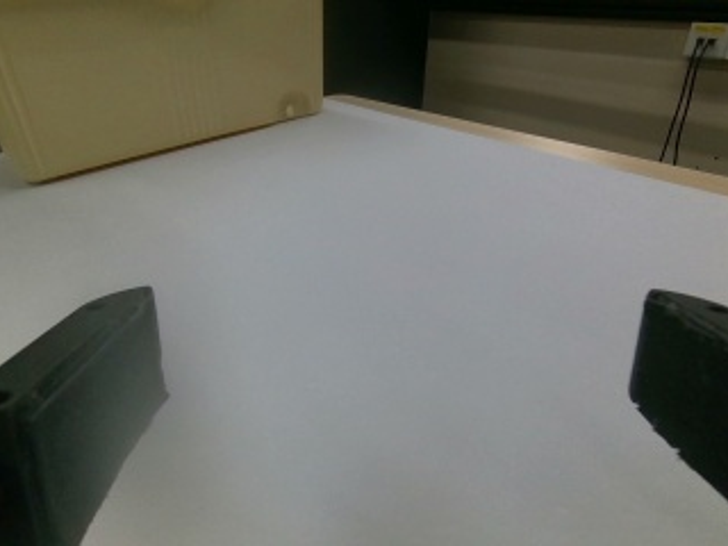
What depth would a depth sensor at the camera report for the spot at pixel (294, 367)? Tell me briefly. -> 22.3 cm.
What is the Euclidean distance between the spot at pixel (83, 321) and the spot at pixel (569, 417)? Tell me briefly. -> About 17.8 cm.
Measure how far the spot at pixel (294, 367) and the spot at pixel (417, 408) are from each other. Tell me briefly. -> Looks like 5.9 cm.
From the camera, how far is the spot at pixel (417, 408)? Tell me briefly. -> Maybe 20.0 cm.
